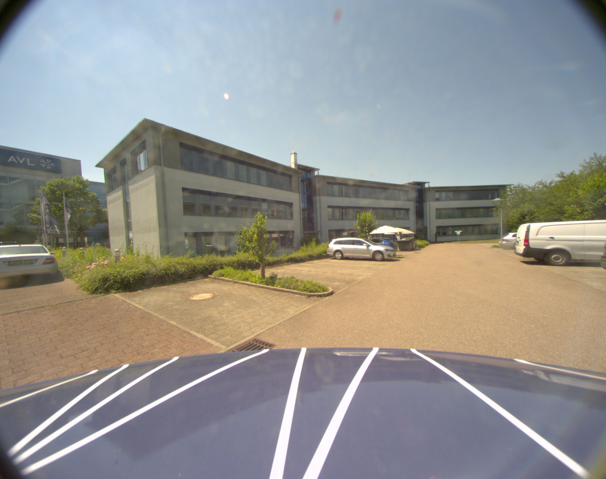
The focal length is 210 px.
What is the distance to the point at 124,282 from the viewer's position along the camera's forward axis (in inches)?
243

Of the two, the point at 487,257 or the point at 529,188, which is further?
the point at 529,188

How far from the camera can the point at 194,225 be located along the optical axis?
1572 cm

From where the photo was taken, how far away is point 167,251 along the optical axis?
557 inches

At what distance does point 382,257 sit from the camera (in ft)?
42.3

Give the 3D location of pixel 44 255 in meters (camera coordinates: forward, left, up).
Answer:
(8.08, 9.85, -0.52)

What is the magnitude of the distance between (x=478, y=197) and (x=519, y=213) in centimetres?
2441

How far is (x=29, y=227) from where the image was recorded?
3100 centimetres

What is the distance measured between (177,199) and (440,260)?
57.5ft

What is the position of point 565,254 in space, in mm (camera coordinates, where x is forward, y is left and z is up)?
(8975, -11036, -540)

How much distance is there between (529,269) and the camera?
28.7 ft

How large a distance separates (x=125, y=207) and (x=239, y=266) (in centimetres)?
1591

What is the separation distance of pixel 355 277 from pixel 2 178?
5100 cm

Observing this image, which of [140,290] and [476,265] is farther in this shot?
[476,265]

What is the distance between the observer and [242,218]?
19040mm

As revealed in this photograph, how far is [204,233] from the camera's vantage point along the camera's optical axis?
16327 millimetres

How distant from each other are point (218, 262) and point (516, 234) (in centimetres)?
1451

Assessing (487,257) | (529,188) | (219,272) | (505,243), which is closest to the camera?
(219,272)

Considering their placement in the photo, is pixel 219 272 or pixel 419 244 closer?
pixel 219 272

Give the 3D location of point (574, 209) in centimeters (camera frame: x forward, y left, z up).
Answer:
(1034, -1315, 155)

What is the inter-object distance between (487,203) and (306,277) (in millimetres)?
45974

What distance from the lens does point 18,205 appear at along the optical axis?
102ft

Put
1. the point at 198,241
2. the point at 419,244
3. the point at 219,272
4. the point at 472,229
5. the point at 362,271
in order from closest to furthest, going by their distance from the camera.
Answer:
the point at 219,272, the point at 362,271, the point at 198,241, the point at 419,244, the point at 472,229
